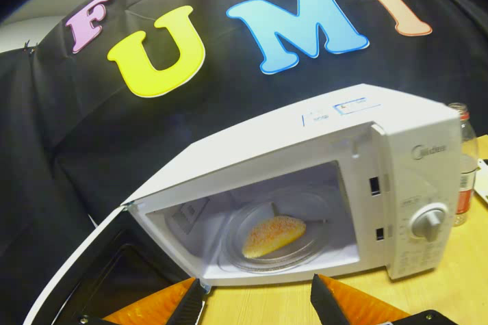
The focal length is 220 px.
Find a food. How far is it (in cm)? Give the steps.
Pixel: (273, 236)
Edge pixels: (242, 252), (299, 219)
Size in the image = √((299 - 242)² + (252 - 219)²) = 66 px
Real size ≈ 12.3 cm
Depth = focal length · real size / size in the image = 220 · 12.3 / 66 = 41.0 cm
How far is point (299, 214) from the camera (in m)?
0.436
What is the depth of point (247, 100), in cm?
55.2
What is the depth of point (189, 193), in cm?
25.2
